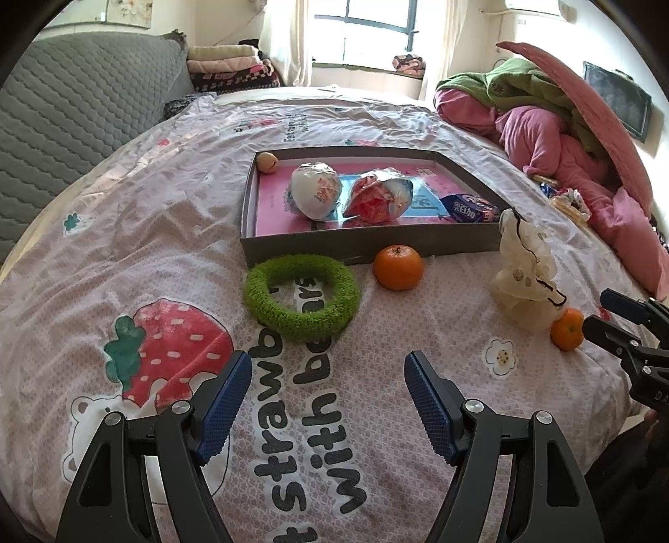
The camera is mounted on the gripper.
1. How far does the camera sit from the blue packet @ (x=471, y=208) in millimetres? Reply in plain English.
237 mm, roughly.
2. Please tell me the depth of the cream scrunchie @ (x=525, y=280) as seen from the camera. In millimetres, please. Reply in plain English.
Depth: 146 mm.
3. At what distance from the camera does the surface at (x=335, y=277) appear in millimetres? Reply in plain English.
The camera is 176 mm from the surface at (x=335, y=277).
4. Order the grey shallow box @ (x=368, y=243) and the pink strawberry-print cover @ (x=176, y=234) by distance to the camera: which is closest? Reply in plain English.
Going with the grey shallow box.
